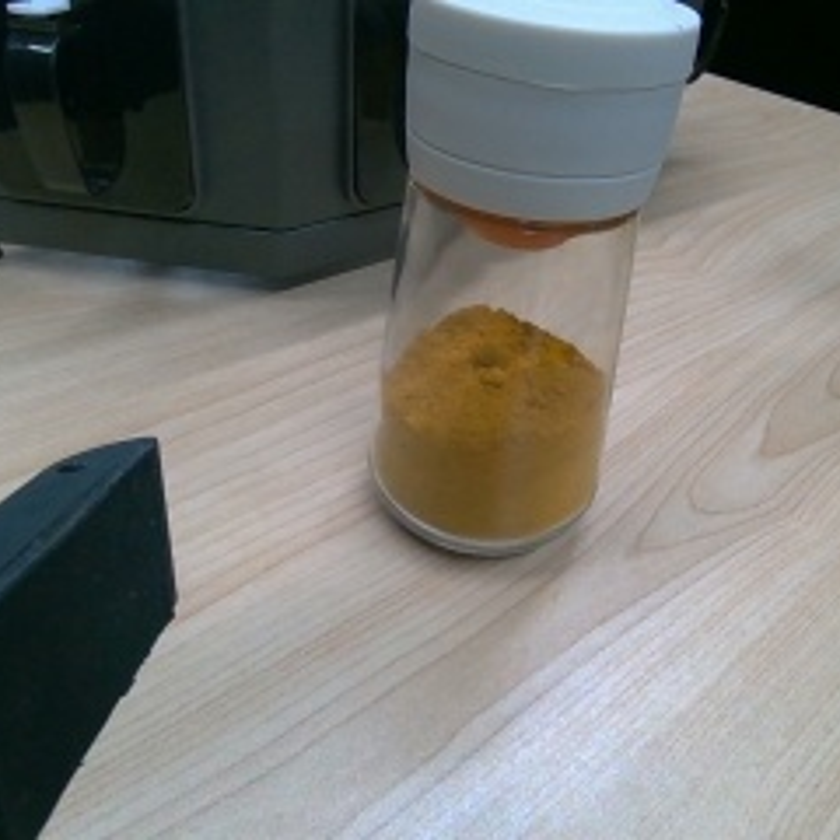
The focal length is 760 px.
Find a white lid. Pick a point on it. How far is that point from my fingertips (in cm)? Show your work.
Where the fingertips would meet: at (507, 464), depth ≈ 11.2 cm
White lid: at (544, 78), depth ≈ 13.3 cm
Forward = object depth - fingertip depth = 13.3 - 11.2 = 2.1 cm
Right of the fingertips ≈ 0.9 cm
Down from the fingertips ≈ -6.7 cm
Distance = √(forward² + right² + down²) = √(2.1² + 0.9² + (-6.7)²) = 7.1 cm
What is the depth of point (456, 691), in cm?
17.8
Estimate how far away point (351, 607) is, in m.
0.195
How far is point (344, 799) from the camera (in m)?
0.156
